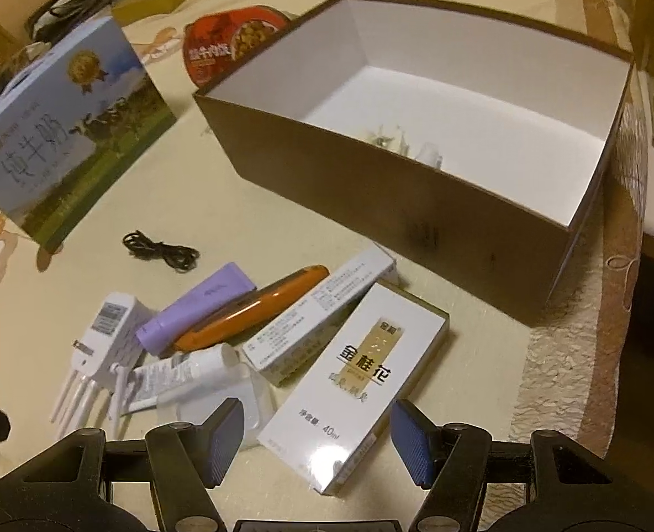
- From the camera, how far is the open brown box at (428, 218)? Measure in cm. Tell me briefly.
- About 27.1 cm from the camera.
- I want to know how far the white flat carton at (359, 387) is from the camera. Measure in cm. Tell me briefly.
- 25.3 cm from the camera.
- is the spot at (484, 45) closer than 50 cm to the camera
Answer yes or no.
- Yes.
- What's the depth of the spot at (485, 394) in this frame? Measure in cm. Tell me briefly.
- Close to 26.4 cm.
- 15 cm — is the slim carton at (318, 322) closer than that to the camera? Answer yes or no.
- No.
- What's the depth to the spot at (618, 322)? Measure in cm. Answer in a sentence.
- The depth is 26.2 cm.
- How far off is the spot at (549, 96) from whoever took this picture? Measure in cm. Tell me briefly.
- About 36.6 cm from the camera.
